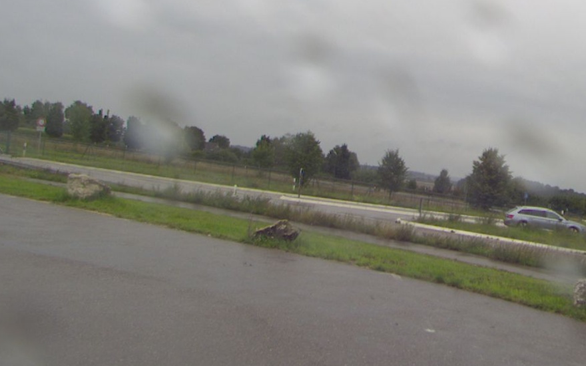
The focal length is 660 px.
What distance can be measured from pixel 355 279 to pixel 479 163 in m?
49.5

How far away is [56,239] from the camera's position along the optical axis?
10.1 m

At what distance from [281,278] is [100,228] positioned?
4.45 m

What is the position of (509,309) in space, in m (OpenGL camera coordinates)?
(2.67, -1.51, -7.77)

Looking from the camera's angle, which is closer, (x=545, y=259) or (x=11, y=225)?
(x=11, y=225)

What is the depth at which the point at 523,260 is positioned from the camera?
21599 millimetres

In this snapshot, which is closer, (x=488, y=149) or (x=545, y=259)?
(x=545, y=259)

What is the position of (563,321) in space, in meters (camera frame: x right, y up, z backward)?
(3.24, -1.60, -7.45)

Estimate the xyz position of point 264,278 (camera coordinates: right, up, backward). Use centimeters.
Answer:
(-32, -115, -845)

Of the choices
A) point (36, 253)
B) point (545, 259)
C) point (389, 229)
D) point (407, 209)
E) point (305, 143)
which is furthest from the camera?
point (305, 143)

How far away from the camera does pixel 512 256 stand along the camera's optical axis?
21.8 meters

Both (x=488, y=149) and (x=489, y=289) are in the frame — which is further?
(x=488, y=149)

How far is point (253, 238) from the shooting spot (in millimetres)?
11911

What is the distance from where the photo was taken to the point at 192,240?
1137cm

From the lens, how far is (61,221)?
12.1 metres

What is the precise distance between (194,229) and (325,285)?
16.6 ft

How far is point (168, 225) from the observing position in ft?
43.7

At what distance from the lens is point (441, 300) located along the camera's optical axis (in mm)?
7947

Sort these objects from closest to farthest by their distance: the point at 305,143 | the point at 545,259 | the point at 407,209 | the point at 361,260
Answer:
the point at 361,260 → the point at 545,259 → the point at 407,209 → the point at 305,143

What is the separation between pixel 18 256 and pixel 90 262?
0.79 meters

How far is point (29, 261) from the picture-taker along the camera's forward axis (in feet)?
26.8

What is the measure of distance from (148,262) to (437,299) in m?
3.69

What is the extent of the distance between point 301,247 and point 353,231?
607 inches
